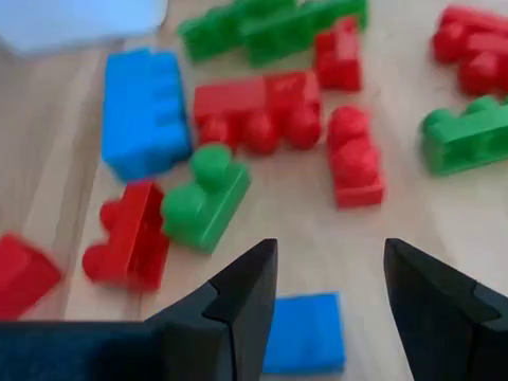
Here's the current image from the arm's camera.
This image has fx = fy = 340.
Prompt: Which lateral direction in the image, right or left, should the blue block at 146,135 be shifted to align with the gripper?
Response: Right

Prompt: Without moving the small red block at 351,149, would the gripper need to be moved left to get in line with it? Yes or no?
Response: No

